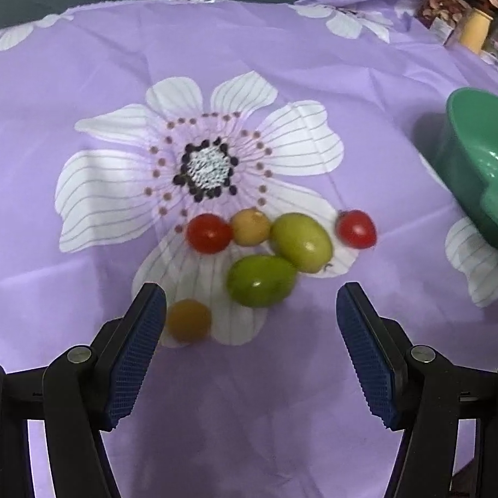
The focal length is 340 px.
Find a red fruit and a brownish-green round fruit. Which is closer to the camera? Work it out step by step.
Red fruit: at (355, 229), depth: about 23.2 cm
Brownish-green round fruit: at (300, 239), depth: about 20.8 cm
Compare the depths: 20.8 < 23.2
Answer: brownish-green round fruit
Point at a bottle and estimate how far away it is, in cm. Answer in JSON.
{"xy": [494, 44], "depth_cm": 61.9}
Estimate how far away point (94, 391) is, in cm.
6.4
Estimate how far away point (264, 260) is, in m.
0.20
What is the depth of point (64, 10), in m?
0.43
